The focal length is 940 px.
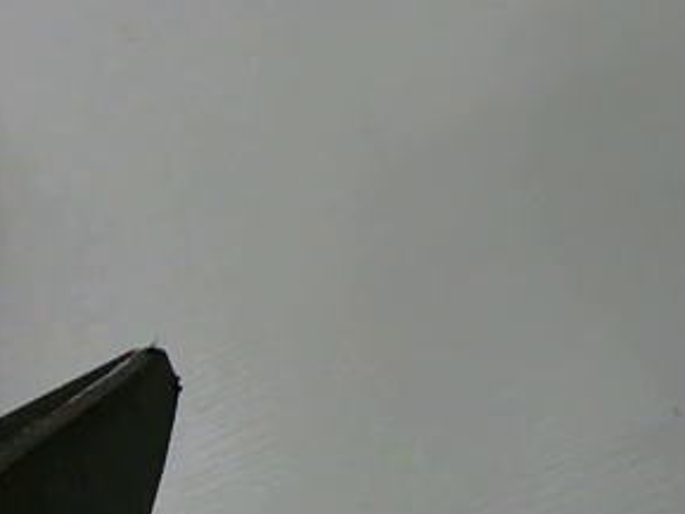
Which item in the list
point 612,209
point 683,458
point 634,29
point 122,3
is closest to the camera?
point 683,458

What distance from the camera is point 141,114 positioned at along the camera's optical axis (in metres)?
0.444

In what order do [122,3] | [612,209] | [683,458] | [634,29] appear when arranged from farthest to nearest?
[122,3], [634,29], [612,209], [683,458]

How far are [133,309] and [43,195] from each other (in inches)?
2.83

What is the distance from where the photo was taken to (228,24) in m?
0.455

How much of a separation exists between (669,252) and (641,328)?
36 millimetres

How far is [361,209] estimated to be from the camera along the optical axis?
0.414 metres

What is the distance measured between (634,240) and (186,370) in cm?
19.8

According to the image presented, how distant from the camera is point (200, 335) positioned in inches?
15.91

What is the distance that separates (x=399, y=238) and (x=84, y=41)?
18.5 cm

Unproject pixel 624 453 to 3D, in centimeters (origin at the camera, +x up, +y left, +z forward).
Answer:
(-7.9, -11.2, 36.4)

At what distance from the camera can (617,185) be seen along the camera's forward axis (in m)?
0.402

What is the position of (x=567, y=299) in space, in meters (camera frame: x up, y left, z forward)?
(-0.018, -0.095, 0.388)

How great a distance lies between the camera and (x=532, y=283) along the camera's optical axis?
0.392m

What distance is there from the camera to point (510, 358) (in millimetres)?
383

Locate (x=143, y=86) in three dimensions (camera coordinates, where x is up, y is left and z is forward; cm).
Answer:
(8.0, 9.2, 44.9)

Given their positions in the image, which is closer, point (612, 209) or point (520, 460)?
point (520, 460)

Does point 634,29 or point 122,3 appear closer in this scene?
point 634,29

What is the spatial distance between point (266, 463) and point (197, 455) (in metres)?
0.028

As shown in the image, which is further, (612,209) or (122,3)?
(122,3)

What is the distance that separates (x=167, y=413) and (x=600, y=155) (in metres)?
0.298

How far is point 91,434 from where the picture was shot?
0.403 feet

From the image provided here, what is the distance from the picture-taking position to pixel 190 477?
384 millimetres
